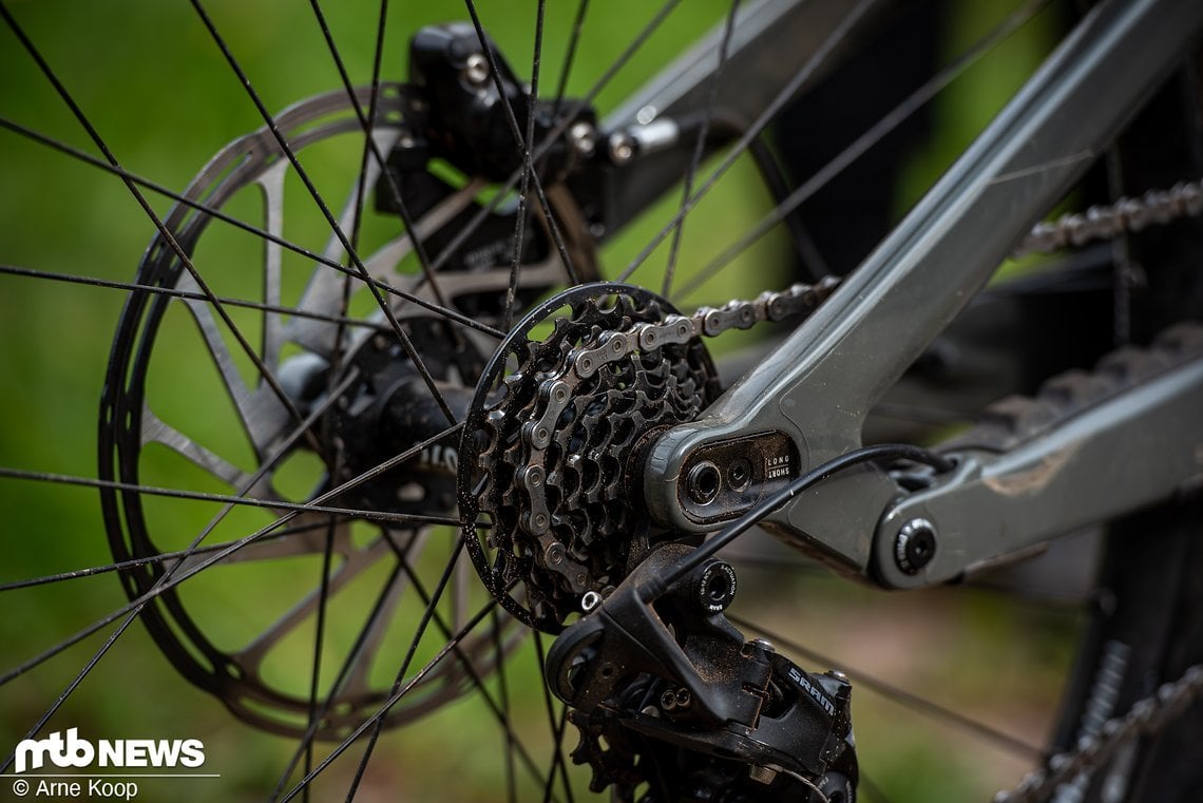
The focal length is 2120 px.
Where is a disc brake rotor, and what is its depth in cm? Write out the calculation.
Pixel: (283, 459)
Edges: (298, 733), (302, 103)
Apparent size = sqrt((302 - 298)^2 + (733 - 103)^2) = 630 px
Physical size: about 20.4 cm
Distance = focal length * physical size / apparent size = 2120 * 20.4 / 630 = 68.6 cm
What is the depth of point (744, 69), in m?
0.772
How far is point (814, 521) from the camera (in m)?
0.603
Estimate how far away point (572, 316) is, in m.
0.577
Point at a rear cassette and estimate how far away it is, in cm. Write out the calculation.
Pixel: (570, 447)
Edges: (515, 615), (626, 286)
Apparent size = sqrt((626 - 515)^2 + (615 - 286)^2) = 347 px
Physical size: about 9.4 cm
Distance = focal length * physical size / apparent size = 2120 * 9.4 / 347 = 57.4 cm
